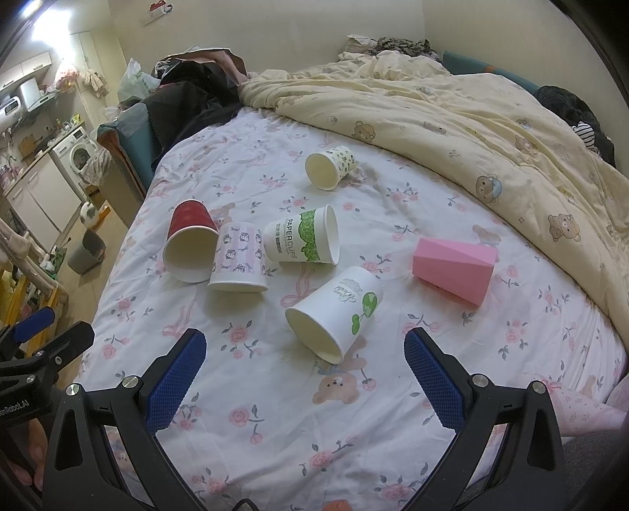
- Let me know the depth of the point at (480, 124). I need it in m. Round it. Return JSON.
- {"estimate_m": 0.42}
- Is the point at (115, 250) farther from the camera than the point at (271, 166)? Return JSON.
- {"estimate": true}
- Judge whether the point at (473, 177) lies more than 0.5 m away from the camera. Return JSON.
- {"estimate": false}
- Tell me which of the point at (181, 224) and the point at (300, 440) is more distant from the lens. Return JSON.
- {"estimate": "point at (181, 224)"}
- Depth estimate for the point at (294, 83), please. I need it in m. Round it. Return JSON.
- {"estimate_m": 0.67}
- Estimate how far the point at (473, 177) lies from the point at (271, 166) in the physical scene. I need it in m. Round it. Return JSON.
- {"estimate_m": 0.40}
